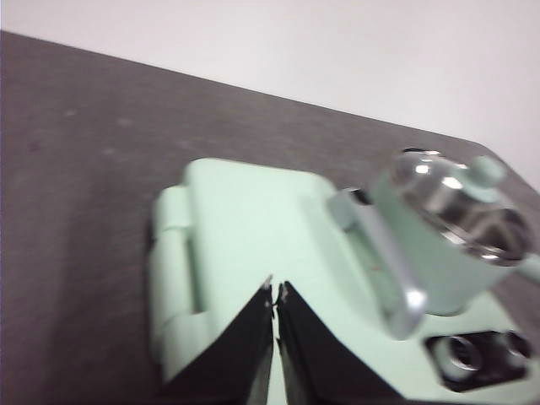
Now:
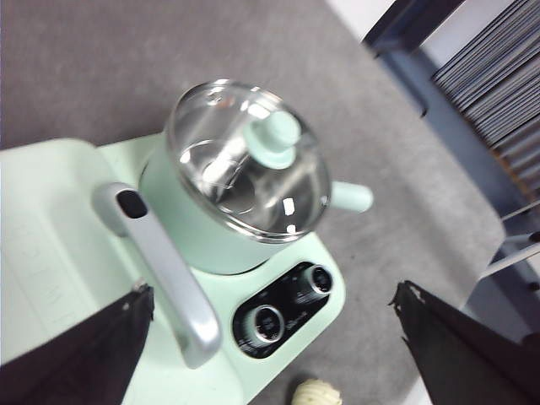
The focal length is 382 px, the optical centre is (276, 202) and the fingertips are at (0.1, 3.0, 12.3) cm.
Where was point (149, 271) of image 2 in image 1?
[369, 251]
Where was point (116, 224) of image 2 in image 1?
[345, 217]
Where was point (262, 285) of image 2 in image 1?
[457, 332]
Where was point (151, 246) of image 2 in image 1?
[374, 227]
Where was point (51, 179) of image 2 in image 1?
[300, 189]
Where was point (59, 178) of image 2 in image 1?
[306, 190]
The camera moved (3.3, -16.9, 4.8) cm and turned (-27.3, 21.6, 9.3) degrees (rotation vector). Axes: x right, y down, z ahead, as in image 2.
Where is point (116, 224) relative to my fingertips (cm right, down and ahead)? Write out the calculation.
In image 1: (345, 217)
Lens distortion: small
With the camera's turn undone = (345, 217) rotated by (27.3, -21.6, -9.3) degrees = (182, 21)
Disparity in y = 21 − 224 = -203 px
Pixels from centre = 21 − 202 = -181 px
Depth = (focal length × move down − pixels from centre × move ahead) / disparity = (382 × (-16.9) − (-181) × 4.8) / (-203) = (-6455.8 − (-868.8)) / (-203) = -5587 / (-203) = 27.5 cm
Right of the camera = (x − centre x) × depth / focal length = (116 − 276) × 27.5 / 382 = -11.5 cm
Down from the camera = (y − centre y) × depth / focal length = (224 − 202) × 27.5 / 382 = 1.6 cm
Offset = (right, down, depth) − fingertips = (-11.5, 1.6, 27.5) − (0.1, 3.0, 12.3) = (-11.6, -1.4, 15.2) cm
Between the fingers? no
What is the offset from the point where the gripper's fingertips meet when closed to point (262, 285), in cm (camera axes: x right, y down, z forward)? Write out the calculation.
In image 1: (457, 332)
Lens distortion: small
With the camera's turn undone = (457, 332) rotated by (27.3, -21.6, -9.3) degrees = (299, 124)
Disparity in y = 124 − 285 = -161 px
Pixels from centre = 124 − 202 = -78 px
Depth = (focal length × move down − pixels from centre × move ahead) / disparity = (382 × (-16.9) − (-78) × 4.8) / (-161) = (-6455.8 − (-374.4)) / (-161) = -6081.4 / (-161) = 37.8 cm
Right of the camera = (x − centre x) × depth / focal length = (262 − 276) × 37.8 / 382 = -1.4 cm
Down from the camera = (y − centre y) × depth / focal length = (285 − 202) × 37.8 / 382 = 8.2 cm
Offset = (right, down, depth) − fingertips = (-1.4, 8.2, 37.8) − (0.1, 3.0, 12.3) = (-1.5, 5.2, 25.5) cm
Between the fingers? no
